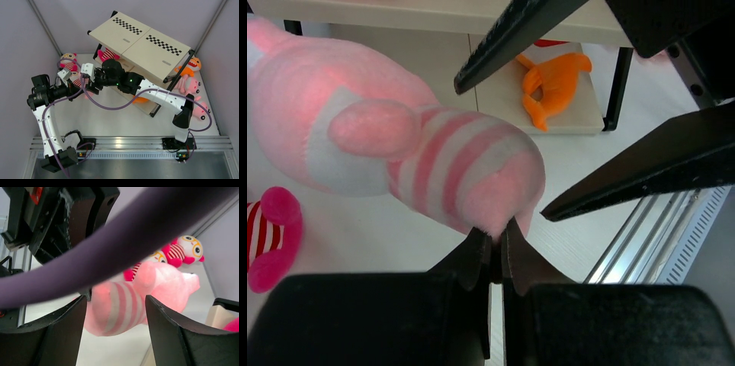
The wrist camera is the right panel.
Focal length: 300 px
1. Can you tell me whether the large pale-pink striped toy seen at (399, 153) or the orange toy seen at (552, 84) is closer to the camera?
The large pale-pink striped toy.
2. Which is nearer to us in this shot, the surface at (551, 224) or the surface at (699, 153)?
The surface at (699, 153).
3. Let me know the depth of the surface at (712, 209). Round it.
0.56 m.
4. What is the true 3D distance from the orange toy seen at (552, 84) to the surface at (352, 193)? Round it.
0.42 m.
